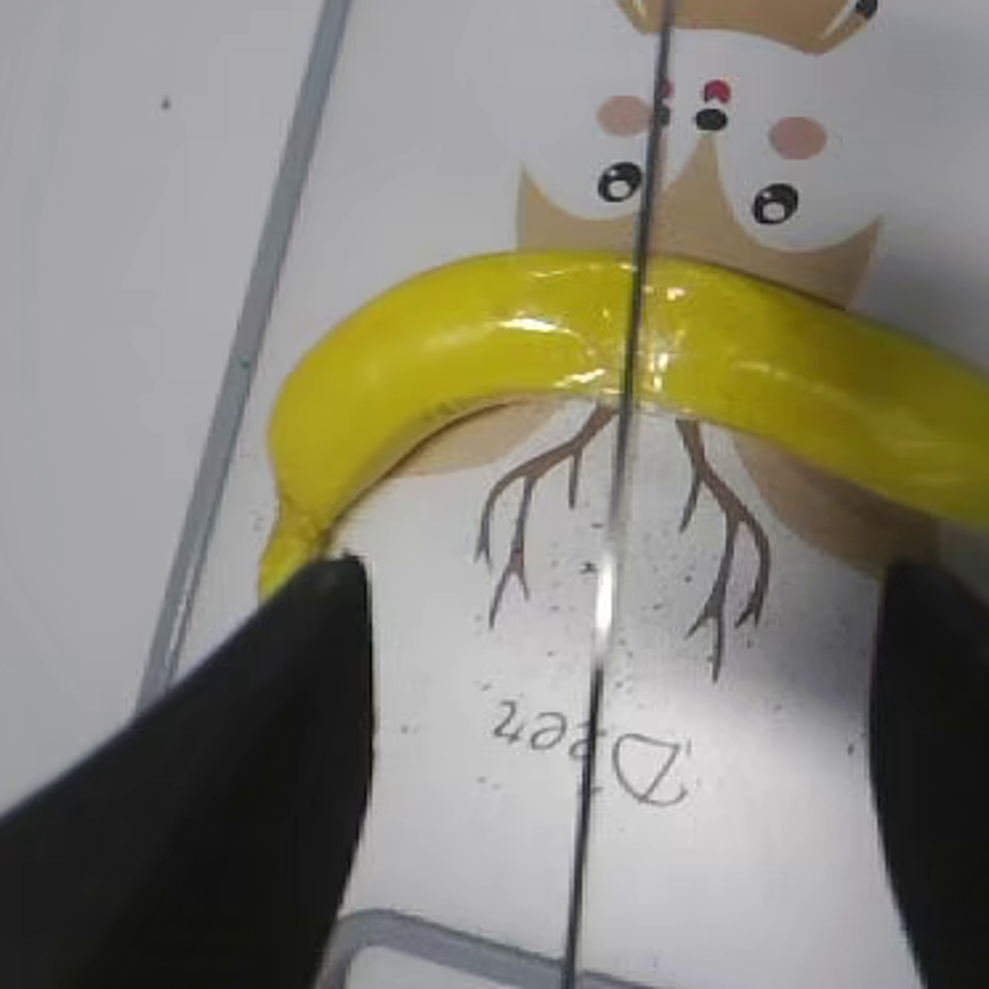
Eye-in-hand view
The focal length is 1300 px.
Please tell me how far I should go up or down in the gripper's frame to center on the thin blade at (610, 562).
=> down by 9 cm
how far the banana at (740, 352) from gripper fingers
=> ~15 cm
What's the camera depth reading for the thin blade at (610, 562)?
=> ~30 cm
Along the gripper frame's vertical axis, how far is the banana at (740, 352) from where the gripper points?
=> down by 3 cm
